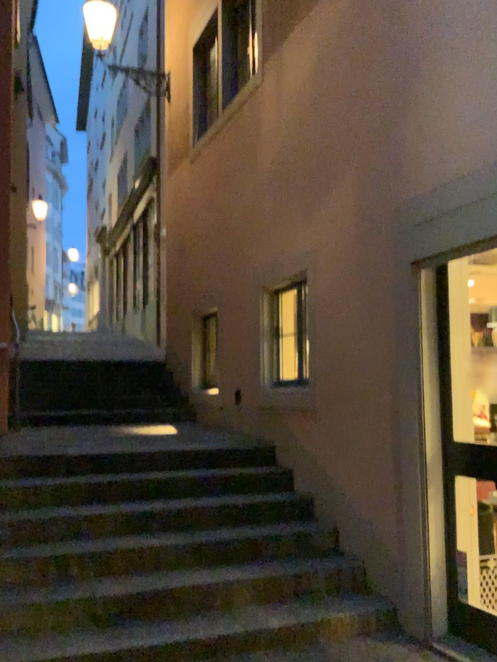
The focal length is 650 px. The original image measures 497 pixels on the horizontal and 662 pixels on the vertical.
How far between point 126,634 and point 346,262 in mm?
2725

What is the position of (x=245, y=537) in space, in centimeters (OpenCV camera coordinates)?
(-2, 139, 438)

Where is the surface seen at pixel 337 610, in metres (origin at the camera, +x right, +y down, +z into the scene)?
(0.52, 1.64, 3.81)

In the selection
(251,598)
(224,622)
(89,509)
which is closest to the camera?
(224,622)

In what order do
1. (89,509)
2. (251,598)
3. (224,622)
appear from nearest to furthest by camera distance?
(224,622)
(251,598)
(89,509)

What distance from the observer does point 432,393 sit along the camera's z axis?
12.4 feet

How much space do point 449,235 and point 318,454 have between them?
2058 mm

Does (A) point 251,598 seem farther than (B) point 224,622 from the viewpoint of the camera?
Yes

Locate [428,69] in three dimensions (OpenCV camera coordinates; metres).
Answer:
(1.02, -1.48, 3.78)

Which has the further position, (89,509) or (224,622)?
(89,509)

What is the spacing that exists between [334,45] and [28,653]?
14.5 ft

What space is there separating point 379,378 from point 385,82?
1.88 meters

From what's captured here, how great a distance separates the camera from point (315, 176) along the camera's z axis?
16.4 ft

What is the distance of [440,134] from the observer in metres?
3.65

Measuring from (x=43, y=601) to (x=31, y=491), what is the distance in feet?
3.76

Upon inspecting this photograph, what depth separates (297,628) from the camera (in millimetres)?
3656

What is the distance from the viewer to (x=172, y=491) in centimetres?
482

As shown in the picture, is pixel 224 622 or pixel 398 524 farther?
pixel 398 524

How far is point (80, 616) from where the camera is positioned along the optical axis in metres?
3.53

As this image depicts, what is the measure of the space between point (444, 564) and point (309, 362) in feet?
5.85

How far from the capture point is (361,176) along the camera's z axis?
441 cm

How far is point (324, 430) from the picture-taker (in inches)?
187

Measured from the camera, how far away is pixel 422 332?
3754mm
